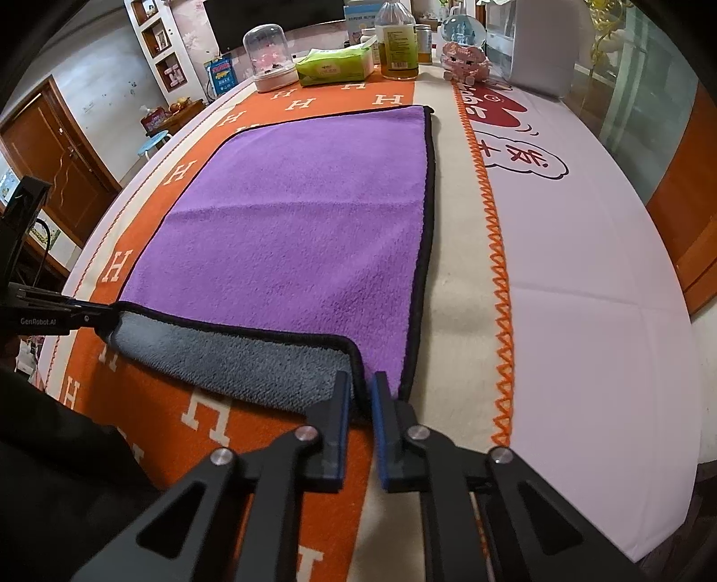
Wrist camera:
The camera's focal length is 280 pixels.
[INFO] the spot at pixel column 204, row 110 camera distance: 49.5 centimeters
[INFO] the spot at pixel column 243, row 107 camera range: 42.0 centimeters
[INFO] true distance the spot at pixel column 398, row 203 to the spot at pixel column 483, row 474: 19.2 centimeters
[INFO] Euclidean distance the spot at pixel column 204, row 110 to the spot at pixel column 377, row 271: 72.6 centimeters
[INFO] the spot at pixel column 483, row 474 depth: 6.2 centimeters
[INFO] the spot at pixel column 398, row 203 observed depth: 20.4 centimeters
